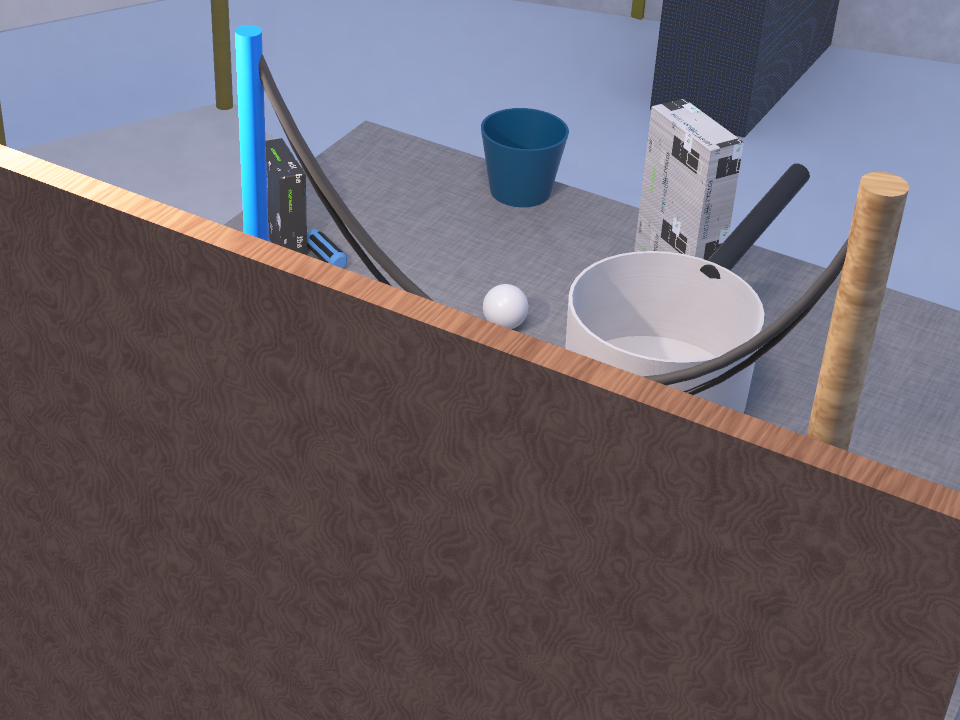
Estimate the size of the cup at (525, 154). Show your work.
Actual size ≈ 10.9 cm
Edges: (525, 108), (525, 206)
Size in pixels = 206 − 108 = 98 px
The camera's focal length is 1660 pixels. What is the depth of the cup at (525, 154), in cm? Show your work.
Distance = focal length × actual size ÷ size in pixels = 1660 × 10.9 ÷ 98 = 184.6 cm
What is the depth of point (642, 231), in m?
1.661
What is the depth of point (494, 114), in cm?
174.8
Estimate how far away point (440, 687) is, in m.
1.044
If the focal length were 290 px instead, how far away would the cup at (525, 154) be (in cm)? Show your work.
Distance = focal length × actual size ÷ size in pixels = 290 × 10.9 ÷ 98 = 32.3 cm
